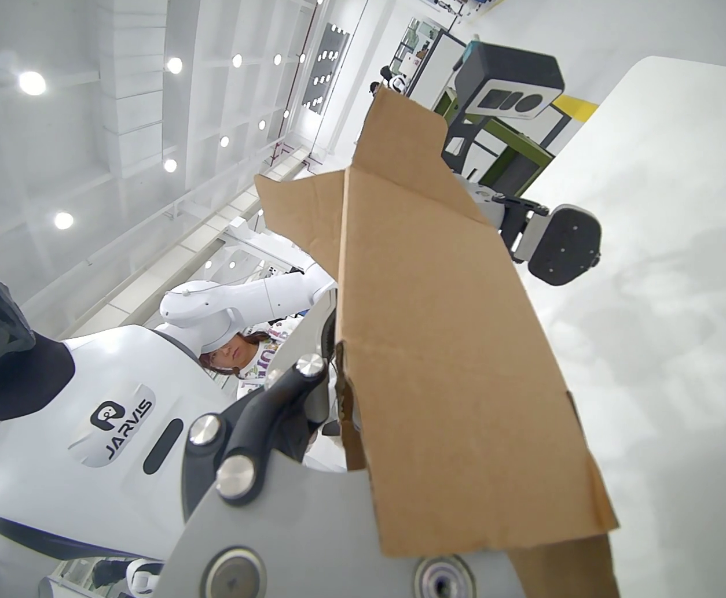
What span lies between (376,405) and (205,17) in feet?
19.95

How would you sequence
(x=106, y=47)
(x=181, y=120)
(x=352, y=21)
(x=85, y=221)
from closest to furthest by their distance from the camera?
1. (x=106, y=47)
2. (x=85, y=221)
3. (x=181, y=120)
4. (x=352, y=21)

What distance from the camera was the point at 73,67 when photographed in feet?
8.67

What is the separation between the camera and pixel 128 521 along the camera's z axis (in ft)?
0.96

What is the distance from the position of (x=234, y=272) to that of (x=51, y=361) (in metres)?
5.62

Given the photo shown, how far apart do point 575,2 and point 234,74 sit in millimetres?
5425

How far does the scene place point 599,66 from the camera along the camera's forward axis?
1211 mm

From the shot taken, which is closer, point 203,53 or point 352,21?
point 203,53

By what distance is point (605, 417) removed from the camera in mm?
263

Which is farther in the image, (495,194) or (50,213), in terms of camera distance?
(50,213)

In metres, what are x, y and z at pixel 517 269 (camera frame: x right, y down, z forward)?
(0.255, -0.051, 0.456)

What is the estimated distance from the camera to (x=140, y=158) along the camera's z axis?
397.5cm

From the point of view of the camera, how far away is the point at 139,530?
0.992 feet

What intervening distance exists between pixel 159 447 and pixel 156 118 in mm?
5613

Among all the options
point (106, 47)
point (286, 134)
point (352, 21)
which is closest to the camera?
point (106, 47)

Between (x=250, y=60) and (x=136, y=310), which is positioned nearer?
(x=136, y=310)

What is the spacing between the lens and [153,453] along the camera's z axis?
1.064 ft

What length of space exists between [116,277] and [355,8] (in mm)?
7075

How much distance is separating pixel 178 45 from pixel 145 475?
581.9cm

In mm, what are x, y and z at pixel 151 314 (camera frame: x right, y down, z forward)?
(-3675, 271, 4548)

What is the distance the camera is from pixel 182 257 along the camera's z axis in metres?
4.96

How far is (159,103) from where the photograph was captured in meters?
3.84

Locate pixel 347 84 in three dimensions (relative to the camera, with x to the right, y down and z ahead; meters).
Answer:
(-0.366, -4.795, 5.724)
